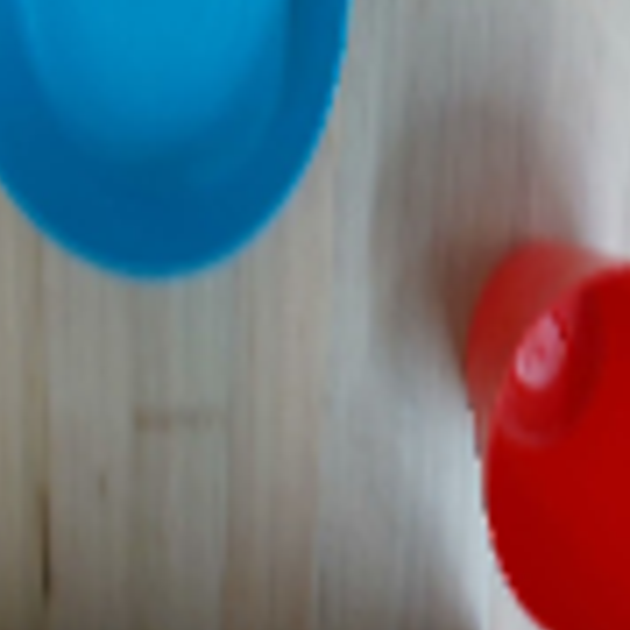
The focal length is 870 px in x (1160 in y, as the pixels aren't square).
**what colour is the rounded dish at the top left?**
it's blue.

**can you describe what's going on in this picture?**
it's a blurry close-up looking down at a pale wooden surface. part of a rounded blue dish shows at the top left, and a shiny red object is cut off by the right edge.

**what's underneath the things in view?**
a surface that looks like wood, with visible grain, is under them.

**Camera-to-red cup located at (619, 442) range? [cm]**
26.8 centimeters, roughly.

